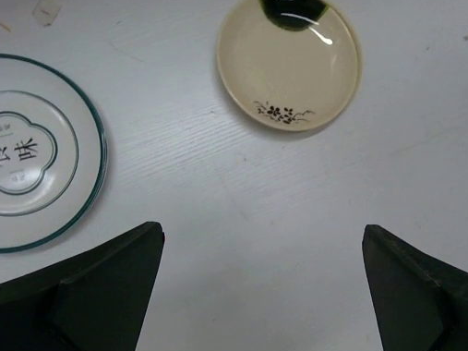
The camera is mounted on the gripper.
Robot, how far are your fingertips from the white plate at (45, 141)? (in centimeters) Roughly is fine.
29 cm

How far forward, along the gripper's axis, is the tan plate at (287, 49) from the tips of the jaws? (in centimeters) Roughly is fine.
28 cm

Is the tan plate at (287, 49) leftward or rightward of the gripper?
right

